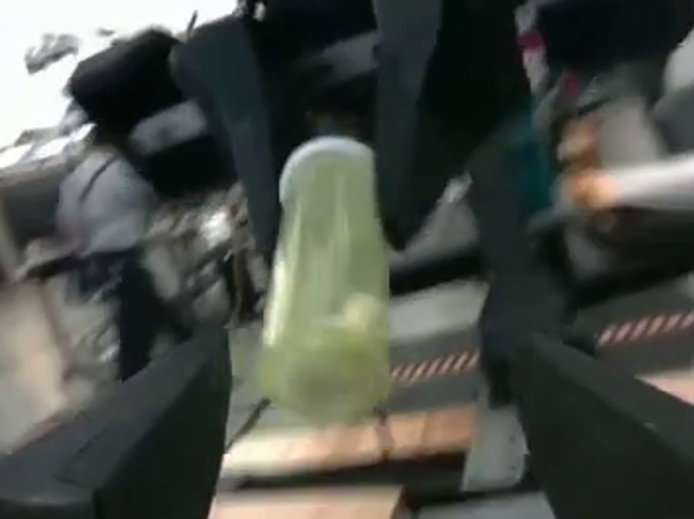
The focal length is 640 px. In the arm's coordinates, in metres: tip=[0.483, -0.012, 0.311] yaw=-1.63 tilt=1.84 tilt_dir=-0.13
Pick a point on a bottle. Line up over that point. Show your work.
Bottle: at (331, 301)
Spot straight below the gripper: (375, 358)
Error right in the image ≈ -0.004 m
Error up in the image ≈ 0.007 m
Image right, in the arm's axes = (cos(yaw), sin(yaw)) = (cos(-1.63), sin(-1.63)) = (-0.059, -0.998)
Image up, in the arm's axes = (-sin(yaw), cos(yaw)) = (0.998, -0.059)
Move = error right × image right + error up × image up = -0.004 × (-0.059, -0.998) + 0.007 × (0.998, -0.059) = (0.007, 0.004) m
New position = tip + move = (0.483, -0.012) + (0.007, 0.004) = (0.490, -0.008) m
Distance to move = √(0.007² + 0.004²) = 0.008 m
Lined up before the move (within 0.02 m)? 0.008 < 0.02, so yes
